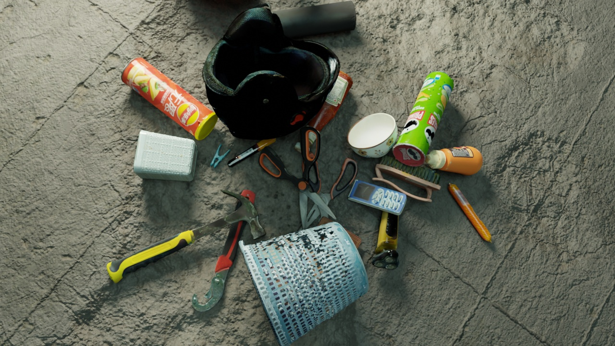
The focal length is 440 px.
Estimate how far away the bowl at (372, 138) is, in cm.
98.8
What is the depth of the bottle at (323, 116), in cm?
99.9
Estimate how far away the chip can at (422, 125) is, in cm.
98.5
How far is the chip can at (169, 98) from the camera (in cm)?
96.3
